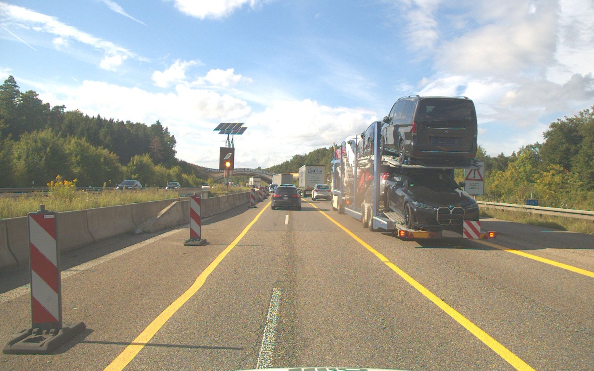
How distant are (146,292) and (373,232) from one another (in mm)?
10633

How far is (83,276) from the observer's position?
477cm

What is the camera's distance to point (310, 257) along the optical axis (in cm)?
1058

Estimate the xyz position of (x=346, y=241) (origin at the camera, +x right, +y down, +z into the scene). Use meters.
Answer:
(1.20, 1.53, 13.59)

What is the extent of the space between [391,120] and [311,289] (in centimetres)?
998

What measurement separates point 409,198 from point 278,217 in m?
10.8

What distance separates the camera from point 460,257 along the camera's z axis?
424 inches

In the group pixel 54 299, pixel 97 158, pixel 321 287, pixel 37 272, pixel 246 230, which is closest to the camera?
pixel 37 272

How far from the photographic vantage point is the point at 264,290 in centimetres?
727

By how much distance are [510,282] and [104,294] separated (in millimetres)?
6202

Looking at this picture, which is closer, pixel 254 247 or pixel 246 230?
pixel 254 247

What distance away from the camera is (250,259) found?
33.5 ft

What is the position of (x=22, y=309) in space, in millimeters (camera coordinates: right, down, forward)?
(-2712, 1181, 4855)

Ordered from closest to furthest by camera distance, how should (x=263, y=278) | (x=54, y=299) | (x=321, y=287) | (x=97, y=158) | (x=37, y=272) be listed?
(x=37, y=272) → (x=54, y=299) → (x=321, y=287) → (x=263, y=278) → (x=97, y=158)

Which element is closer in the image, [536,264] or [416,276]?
[416,276]

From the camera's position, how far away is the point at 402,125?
1570 centimetres

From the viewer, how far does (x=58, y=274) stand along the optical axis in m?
4.85

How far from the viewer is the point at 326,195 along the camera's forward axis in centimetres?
5002

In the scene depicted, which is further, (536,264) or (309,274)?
(536,264)

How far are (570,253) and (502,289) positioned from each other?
17.3 ft

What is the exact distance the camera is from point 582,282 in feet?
26.7

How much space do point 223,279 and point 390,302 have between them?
2.77 metres

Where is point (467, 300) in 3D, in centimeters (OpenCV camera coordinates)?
(221, 150, 666)
